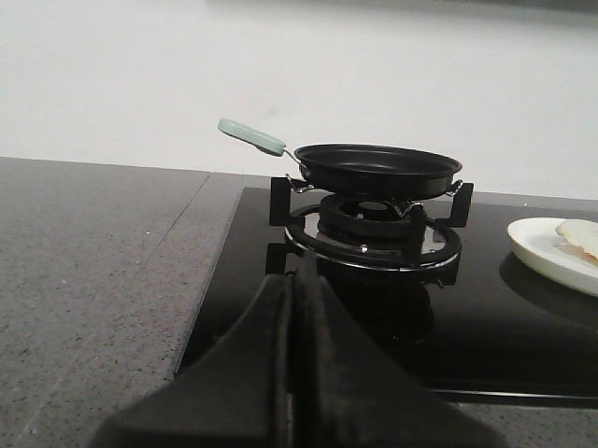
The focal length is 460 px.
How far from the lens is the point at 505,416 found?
0.24 m

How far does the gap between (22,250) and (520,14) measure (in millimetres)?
700

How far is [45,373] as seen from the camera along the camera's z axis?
250 mm

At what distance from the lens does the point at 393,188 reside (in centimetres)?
38.5

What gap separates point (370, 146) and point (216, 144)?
281 mm

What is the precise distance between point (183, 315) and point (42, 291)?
10.9 centimetres

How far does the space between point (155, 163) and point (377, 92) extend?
0.36 metres

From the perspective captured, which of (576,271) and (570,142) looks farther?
(570,142)

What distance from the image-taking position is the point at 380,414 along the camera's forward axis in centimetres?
6.0

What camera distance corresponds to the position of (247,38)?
67.0 centimetres

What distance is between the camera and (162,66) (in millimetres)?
678

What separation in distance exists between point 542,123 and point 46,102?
76.1 cm

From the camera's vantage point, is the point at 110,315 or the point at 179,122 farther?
the point at 179,122

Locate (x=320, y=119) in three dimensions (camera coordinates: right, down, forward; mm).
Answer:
(33, -131, 713)

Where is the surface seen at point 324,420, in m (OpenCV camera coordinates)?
(0.004, 0.031, 0.065)

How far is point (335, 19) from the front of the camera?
66.7 centimetres

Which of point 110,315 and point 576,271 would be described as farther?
point 576,271

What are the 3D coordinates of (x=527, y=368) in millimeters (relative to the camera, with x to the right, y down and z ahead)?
(140, 102, 284)

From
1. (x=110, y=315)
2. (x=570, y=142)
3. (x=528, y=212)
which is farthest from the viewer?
(x=570, y=142)

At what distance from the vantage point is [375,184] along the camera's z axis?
384 mm

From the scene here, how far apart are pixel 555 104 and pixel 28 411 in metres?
0.77

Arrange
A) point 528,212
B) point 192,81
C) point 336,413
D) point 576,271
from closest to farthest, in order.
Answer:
point 336,413 → point 576,271 → point 528,212 → point 192,81

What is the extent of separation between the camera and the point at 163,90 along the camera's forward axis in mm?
689
